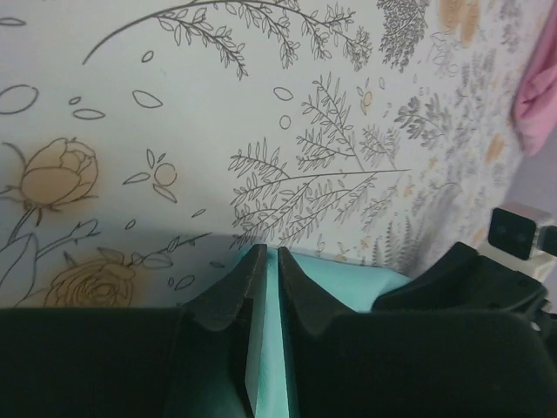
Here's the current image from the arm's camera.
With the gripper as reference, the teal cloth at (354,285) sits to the right.
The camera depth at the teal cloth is 23.8 centimeters.
